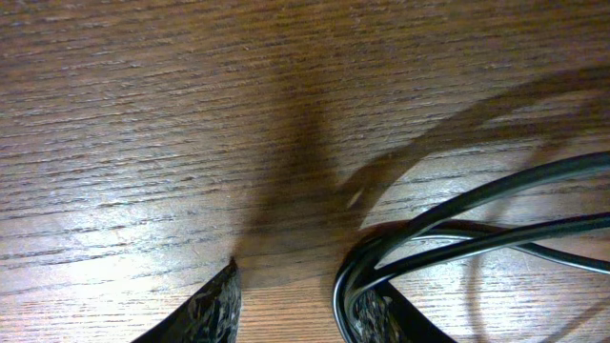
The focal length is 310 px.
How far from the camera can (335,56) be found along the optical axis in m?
0.067

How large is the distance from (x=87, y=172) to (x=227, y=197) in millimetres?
36

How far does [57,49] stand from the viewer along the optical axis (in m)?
0.066

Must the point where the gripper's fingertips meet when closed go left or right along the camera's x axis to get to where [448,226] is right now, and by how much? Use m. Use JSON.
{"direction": "right", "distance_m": 0.041}

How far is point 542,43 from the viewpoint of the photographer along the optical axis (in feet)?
0.216

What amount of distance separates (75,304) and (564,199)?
15.4 centimetres

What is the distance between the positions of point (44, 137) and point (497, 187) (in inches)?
4.53

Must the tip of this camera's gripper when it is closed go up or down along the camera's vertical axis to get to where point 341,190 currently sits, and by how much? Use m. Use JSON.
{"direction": "up", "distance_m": 0.029}

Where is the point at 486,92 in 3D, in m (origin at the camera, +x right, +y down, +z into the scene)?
(0.042, -0.018, 0.071)

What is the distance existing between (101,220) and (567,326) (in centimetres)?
15.8

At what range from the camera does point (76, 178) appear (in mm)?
80

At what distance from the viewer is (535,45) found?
0.217 ft

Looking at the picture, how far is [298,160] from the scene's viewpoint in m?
0.078

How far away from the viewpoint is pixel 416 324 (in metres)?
0.061

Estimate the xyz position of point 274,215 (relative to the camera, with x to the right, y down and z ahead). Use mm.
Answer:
(-9, 12, 86)

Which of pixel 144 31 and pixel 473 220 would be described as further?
pixel 473 220

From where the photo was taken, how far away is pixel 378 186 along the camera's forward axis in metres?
0.082

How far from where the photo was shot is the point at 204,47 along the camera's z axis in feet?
0.216

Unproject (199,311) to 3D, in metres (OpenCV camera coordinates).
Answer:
(-0.022, 0.029, 0.065)

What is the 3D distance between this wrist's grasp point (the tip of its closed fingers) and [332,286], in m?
0.010

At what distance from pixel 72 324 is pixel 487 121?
0.475ft

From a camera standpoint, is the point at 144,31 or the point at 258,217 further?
the point at 258,217

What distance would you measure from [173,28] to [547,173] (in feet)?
0.315

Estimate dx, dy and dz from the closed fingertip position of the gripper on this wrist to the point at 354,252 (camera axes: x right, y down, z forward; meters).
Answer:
(0.015, -0.010, -0.003)
